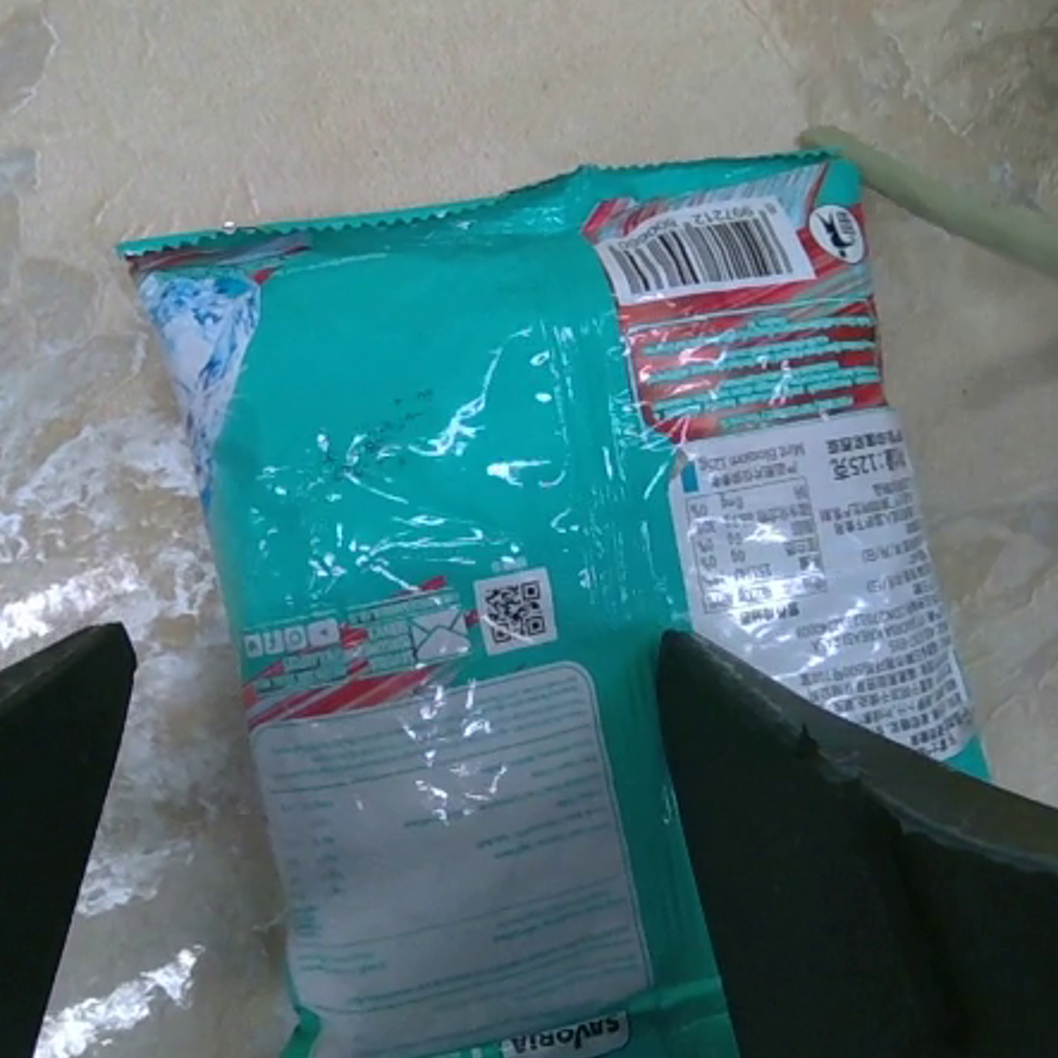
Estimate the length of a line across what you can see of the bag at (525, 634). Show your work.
Physical size: about 11.5 cm
Endpoints: (245, 690), (927, 556)
Apparent size = sqrt((927 - 245)^2 + (690 - 556)^2) = 695 px
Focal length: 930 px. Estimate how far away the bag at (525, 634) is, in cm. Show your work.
Distance from the camera = focal length * physical size / apparent size = 930 * 11.5 / 695 = 15.4 cm
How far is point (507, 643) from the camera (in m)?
0.145
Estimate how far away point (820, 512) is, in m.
0.152
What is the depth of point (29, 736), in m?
0.111
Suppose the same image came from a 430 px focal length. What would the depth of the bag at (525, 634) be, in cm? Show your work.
Distance from the camera = focal length * physical size / apparent size = 430 * 11.5 / 695 = 7.1 cm
